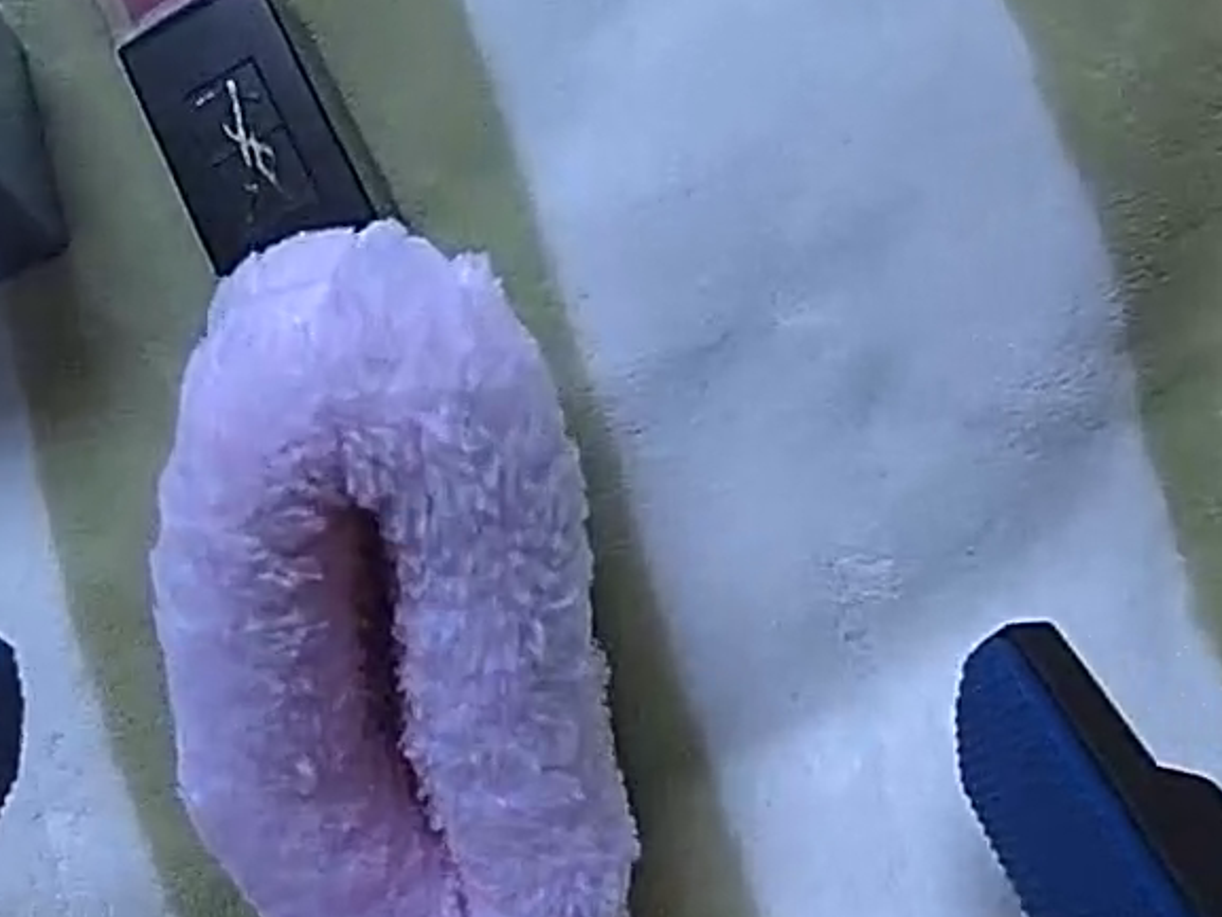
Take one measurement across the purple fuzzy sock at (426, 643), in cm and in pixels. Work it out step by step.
True size ~ 3.9 cm
Edge pixels: (166, 683), (593, 618)
Apparent size = sqrt((593 - 166)**2 + (683 - 618)**2) = 432 px
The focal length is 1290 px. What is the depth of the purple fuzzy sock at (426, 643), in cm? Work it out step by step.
Depth = focal length * true size / apparent size = 1290 * 3.9 / 432 = 11.6 cm
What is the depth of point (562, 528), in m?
0.112
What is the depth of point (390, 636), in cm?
11.2
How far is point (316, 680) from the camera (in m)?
0.109
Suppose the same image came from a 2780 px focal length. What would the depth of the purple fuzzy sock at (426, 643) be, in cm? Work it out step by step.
Depth = focal length * true size / apparent size = 2780 * 3.9 / 432 = 25.1 cm
